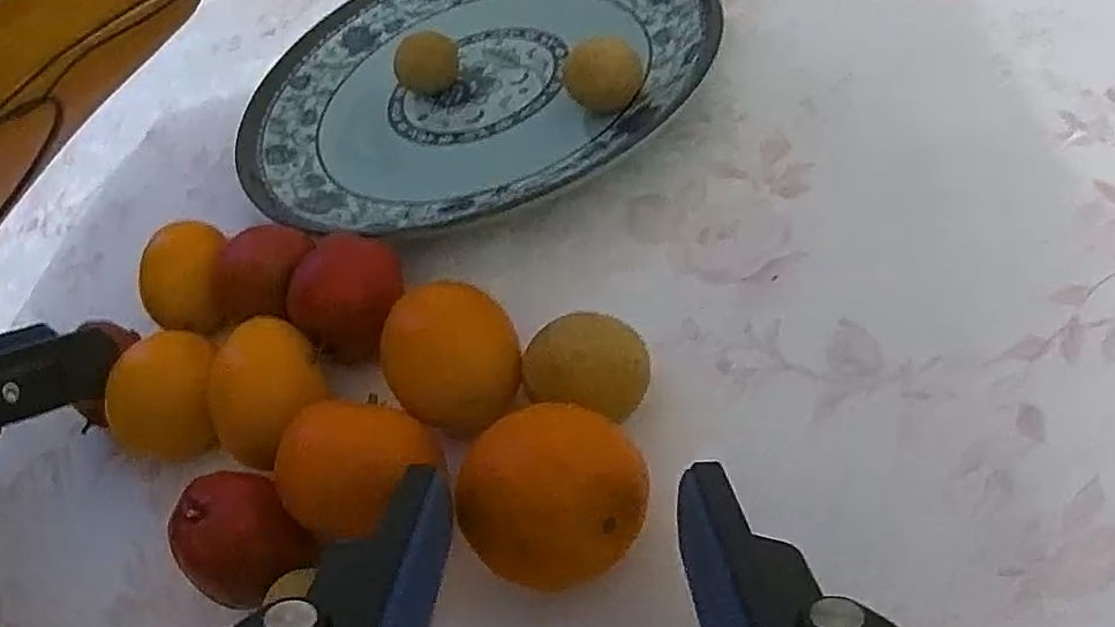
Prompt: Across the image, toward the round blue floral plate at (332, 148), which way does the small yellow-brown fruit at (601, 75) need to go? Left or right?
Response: left

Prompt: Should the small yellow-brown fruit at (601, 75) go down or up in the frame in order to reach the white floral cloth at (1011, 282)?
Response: down

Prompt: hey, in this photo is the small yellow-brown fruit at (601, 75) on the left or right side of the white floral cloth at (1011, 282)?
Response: left

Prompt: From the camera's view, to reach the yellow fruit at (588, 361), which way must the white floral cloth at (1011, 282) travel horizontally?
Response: left

